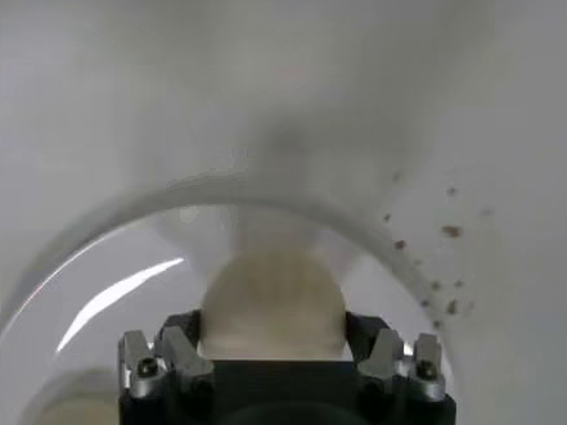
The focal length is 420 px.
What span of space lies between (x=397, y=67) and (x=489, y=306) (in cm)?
20.7

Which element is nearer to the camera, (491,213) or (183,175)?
(183,175)

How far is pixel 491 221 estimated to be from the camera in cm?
35.5

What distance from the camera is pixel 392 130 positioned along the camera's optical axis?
1.127ft

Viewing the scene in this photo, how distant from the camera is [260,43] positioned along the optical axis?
331 mm

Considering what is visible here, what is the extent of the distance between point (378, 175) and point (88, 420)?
277mm

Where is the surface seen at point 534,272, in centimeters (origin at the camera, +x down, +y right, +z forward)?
(5.0, 20.4, 35.7)

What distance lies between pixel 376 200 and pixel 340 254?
0.169 feet

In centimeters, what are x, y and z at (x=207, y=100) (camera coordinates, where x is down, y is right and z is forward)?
(-8.6, -5.9, 32.2)

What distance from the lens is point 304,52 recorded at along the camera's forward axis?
1.103 ft

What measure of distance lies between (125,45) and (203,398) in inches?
10.86

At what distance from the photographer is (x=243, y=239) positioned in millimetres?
315

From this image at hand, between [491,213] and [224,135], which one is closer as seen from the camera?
[224,135]

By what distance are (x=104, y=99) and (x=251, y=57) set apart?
0.117 meters

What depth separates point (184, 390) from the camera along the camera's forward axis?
143 millimetres

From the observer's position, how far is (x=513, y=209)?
358 millimetres

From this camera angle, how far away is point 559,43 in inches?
14.73

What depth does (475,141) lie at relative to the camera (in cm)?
35.5

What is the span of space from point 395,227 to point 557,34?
0.219m

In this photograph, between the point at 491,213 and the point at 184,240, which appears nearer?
the point at 184,240

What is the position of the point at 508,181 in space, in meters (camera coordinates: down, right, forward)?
(-0.025, 0.184, 0.359)
